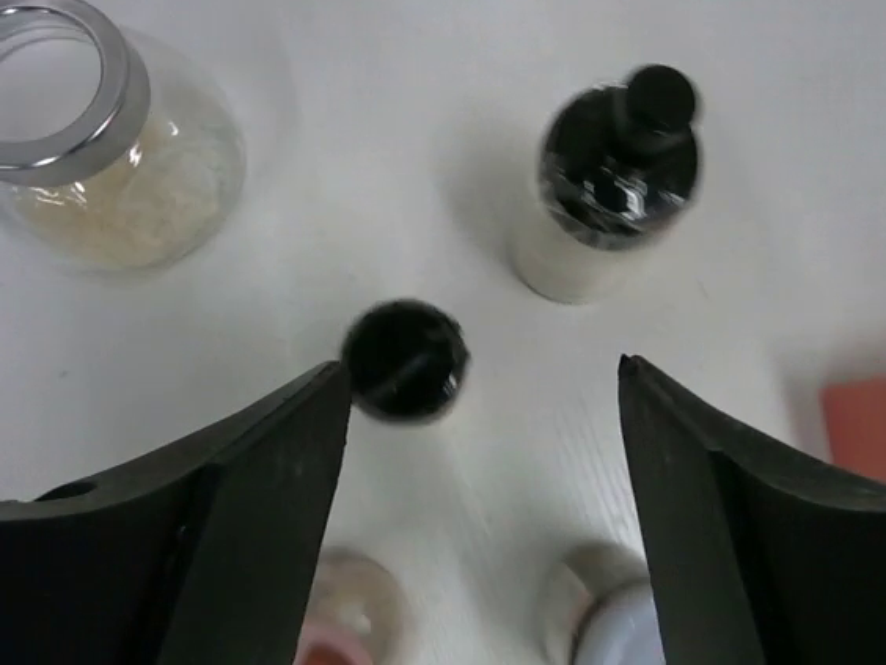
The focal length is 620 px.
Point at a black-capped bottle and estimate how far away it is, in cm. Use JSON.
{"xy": [619, 169], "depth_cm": 20.8}
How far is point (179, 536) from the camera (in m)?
0.073
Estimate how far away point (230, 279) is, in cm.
30.2
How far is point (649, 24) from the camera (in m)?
0.359
